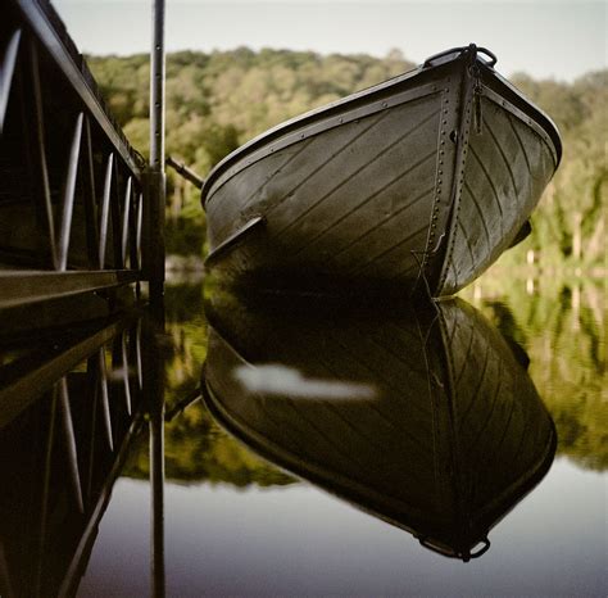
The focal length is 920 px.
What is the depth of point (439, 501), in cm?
187.3
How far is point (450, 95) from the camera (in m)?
3.41
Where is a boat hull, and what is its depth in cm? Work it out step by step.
Location: (385, 185)
Endpoints: (211, 236), (557, 136)
Size in the image = √((557 - 211)² + (236 - 136)²) = 360 px
Physical size ≈ 150.0 cm
Distance from the camera = focal length · physical size / size in the image = 920 · 150.0 / 360 = 383.3 cm
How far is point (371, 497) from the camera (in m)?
1.88
